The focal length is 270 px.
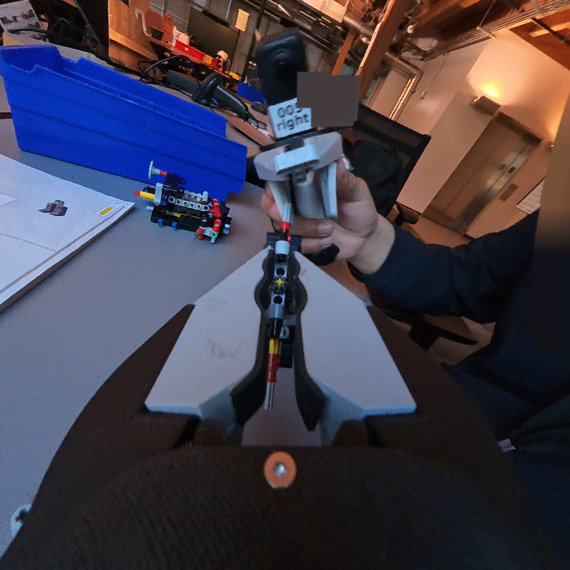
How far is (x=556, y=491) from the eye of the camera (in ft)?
0.670

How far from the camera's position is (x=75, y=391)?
0.159 m

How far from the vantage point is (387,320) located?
0.294 feet

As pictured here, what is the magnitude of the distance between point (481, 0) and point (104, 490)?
6.369 m

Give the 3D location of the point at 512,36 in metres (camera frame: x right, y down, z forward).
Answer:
(3.327, -3.634, 3.963)

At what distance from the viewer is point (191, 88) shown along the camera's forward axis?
2.796 feet

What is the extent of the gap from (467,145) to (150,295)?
618.6cm

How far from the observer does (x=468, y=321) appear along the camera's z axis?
0.809 m

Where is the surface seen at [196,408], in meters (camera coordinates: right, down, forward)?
(-0.021, 0.029, 0.064)

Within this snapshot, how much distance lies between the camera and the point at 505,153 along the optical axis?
489.8cm

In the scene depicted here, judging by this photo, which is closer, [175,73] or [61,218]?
[61,218]

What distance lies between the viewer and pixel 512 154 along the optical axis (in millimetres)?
4887

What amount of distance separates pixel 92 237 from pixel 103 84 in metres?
0.378

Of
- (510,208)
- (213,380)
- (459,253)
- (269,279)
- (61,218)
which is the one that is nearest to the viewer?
(213,380)

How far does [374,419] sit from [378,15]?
699.6 cm

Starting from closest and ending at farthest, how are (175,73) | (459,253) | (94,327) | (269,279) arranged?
(269,279) < (94,327) < (459,253) < (175,73)

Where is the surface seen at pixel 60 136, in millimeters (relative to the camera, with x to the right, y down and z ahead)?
(-280, -185, 336)

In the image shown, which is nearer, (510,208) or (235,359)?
(235,359)

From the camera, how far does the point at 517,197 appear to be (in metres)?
4.917

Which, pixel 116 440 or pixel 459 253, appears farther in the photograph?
pixel 459 253

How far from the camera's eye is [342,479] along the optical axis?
0.163ft

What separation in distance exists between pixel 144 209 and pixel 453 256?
427mm

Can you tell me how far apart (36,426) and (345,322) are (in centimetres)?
16.6
